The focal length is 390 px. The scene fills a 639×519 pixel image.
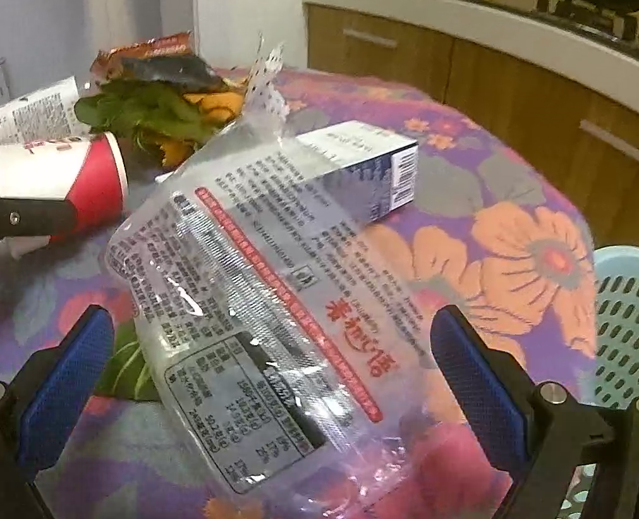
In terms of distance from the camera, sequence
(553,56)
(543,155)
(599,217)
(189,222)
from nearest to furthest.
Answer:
(189,222) → (553,56) → (599,217) → (543,155)

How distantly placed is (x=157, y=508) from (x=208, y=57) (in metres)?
0.769

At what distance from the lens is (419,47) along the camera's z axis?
536 mm

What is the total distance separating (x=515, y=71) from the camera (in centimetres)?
42.0

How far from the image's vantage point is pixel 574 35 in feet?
1.124

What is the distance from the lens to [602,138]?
0.354 m

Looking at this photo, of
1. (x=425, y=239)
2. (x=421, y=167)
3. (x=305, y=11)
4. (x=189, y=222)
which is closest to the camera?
(x=189, y=222)

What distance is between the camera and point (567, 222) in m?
0.229

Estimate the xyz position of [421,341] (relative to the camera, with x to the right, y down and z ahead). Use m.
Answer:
(0.035, 0.029, 0.131)

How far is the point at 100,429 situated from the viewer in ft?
0.391

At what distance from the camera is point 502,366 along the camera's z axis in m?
0.084

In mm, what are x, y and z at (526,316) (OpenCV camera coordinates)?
(101, 30, 171)

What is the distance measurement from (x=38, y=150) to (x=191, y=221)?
4.55 inches

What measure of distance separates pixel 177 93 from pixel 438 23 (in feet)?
1.444

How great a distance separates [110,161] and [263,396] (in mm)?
148

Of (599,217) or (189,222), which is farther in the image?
(599,217)

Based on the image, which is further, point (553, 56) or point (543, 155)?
point (543, 155)

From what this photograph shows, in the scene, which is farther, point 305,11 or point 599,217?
point 305,11

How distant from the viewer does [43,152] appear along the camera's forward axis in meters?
0.162

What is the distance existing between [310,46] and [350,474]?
851 mm

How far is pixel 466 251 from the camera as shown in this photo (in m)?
0.205

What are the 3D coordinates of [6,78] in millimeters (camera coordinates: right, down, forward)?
(-1609, -889, 1360)

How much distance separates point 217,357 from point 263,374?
0.015 m
